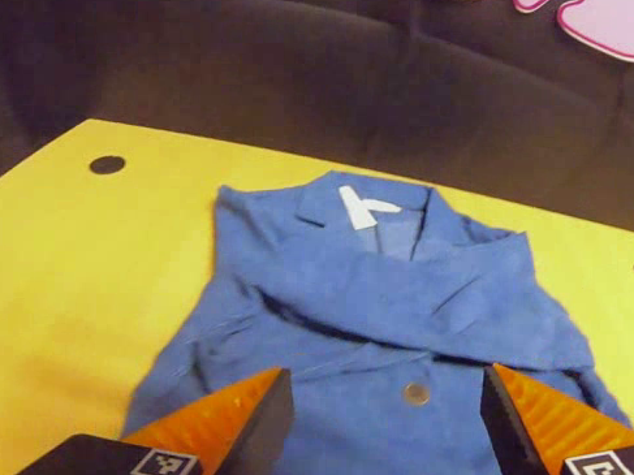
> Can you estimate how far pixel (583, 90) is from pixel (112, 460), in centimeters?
About 59.2 centimeters.
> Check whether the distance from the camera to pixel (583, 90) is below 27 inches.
Yep.
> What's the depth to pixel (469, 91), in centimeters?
About 47.7 centimeters.
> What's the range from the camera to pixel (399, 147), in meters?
About 0.564 meters.
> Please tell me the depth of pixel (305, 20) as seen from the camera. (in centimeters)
About 43.8 centimeters.
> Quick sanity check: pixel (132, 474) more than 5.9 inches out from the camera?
Nope.
